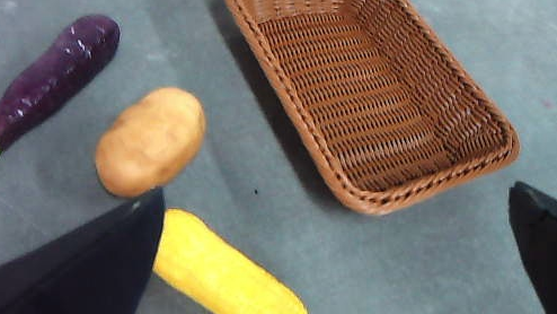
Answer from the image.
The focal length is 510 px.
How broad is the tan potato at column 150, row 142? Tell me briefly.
It's about 6.0 cm across.

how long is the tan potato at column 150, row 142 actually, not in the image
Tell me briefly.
close to 9.1 cm

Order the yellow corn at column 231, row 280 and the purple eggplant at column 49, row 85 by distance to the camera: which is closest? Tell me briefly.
The yellow corn, it seems.

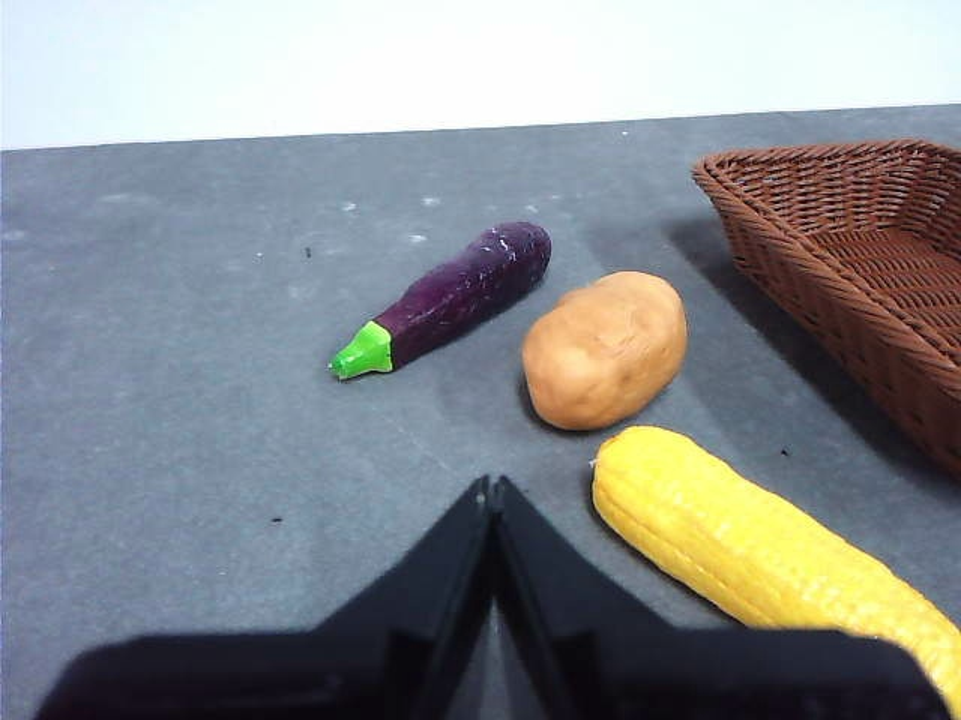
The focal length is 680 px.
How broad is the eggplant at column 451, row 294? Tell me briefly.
It's about 3.9 cm across.

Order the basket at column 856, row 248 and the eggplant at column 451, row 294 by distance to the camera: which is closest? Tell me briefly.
The eggplant, it seems.

